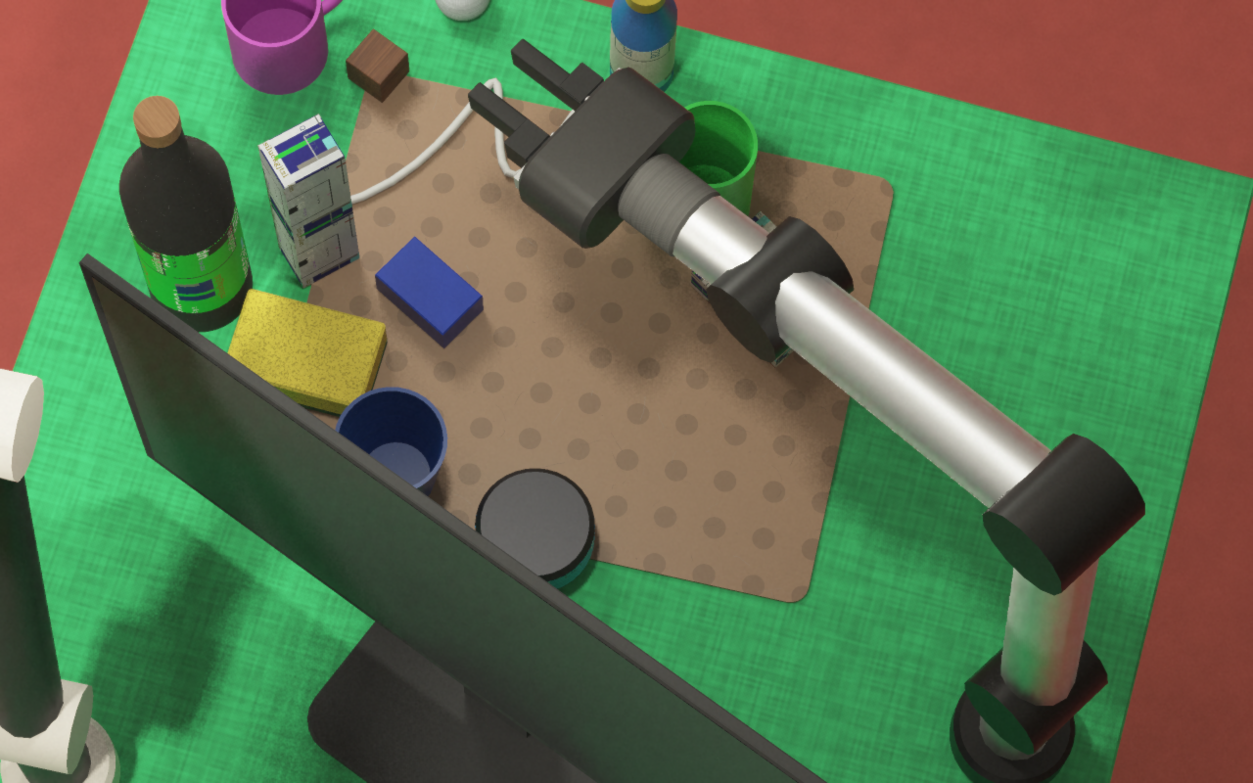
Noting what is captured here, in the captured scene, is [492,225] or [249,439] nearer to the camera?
[249,439]

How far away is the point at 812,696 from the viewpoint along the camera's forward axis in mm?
2464

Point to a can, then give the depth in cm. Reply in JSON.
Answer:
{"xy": [539, 523], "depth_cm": 246.5}

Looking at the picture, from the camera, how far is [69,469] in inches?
98.86

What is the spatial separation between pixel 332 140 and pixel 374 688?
0.386 m

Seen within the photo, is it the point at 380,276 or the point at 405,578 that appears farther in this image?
the point at 380,276

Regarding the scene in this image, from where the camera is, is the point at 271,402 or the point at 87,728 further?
the point at 87,728

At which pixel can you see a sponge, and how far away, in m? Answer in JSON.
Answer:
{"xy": [308, 350], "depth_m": 2.505}

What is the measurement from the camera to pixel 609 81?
2.285 m

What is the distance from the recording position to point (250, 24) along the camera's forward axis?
8.618 feet

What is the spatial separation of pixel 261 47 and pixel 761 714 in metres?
0.604

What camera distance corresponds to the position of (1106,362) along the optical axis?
100.49 inches

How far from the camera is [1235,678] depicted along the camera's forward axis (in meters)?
3.314

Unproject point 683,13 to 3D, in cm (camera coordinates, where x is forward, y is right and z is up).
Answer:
(353.8, 5.8, 38.4)

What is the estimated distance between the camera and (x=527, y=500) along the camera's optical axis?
97.24 inches

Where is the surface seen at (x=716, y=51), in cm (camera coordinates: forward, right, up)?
(263.1, 6.8, 25.7)

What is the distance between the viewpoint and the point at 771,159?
8.528 ft

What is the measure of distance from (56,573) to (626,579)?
406 mm

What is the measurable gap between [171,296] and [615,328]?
32.4 cm
